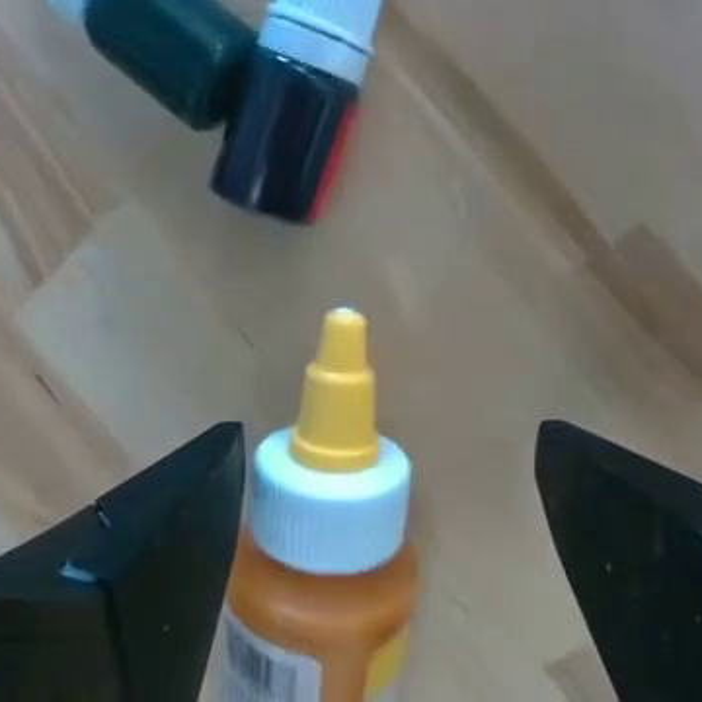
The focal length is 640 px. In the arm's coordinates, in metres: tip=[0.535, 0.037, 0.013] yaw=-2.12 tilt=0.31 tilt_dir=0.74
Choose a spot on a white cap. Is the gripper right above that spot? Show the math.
White cap: pixel (328, 517)
Spot straight below the gripper: (405, 460)
Offset right in the image ~ -0.009 m
Offset up in the image ~ -0.004 m
Image right, in the arm's axes = (cos(yaw), sin(yaw)) = (cos(-2.12), sin(-2.12)) = (-0.522, -0.853)
Image up, in the arm's axes = (-sin(yaw), cos(yaw)) = (0.853, -0.522)
Move = offset right * image right + offset up * image up = -0.009 * (-0.522, -0.853) + (-0.004) * (0.853, -0.522) = (0.001, 0.010) m
New position = tip + move = (0.535, 0.037) + (0.001, 0.010) = (0.536, 0.047) m
Length of the move = sqrt(0.001**2 + 0.010**2) = 0.010 m
Lined up (within 0.02 m)? 0.010 < 0.02, so yes
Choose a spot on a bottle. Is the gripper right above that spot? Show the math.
Bottle: pixel (322, 576)
Spot straight below the gripper: (405, 460)
Offset right in the image ~ -0.009 m
Offset up in the image ~ -0.015 m
Image right, in the arm's axes = (cos(yaw), sin(yaw)) = (cos(-2.12), sin(-2.12)) = (-0.522, -0.853)
Image up, in the arm's axes = (-sin(yaw), cos(yaw)) = (0.853, -0.522)
Move = offset right * image right + offset up * image up = -0.009 * (-0.522, -0.853) + (-0.015) * (0.853, -0.522) = (-0.008, 0.016) m
New position = tip + move = (0.535, 0.037) + (-0.008, 0.016) = (0.527, 0.053) m
Length of the move = sqrt((-0.008)**2 + 0.016**2) = 0.018 m
Lined up (within 0.02 m)? 0.018 < 0.02, so yes
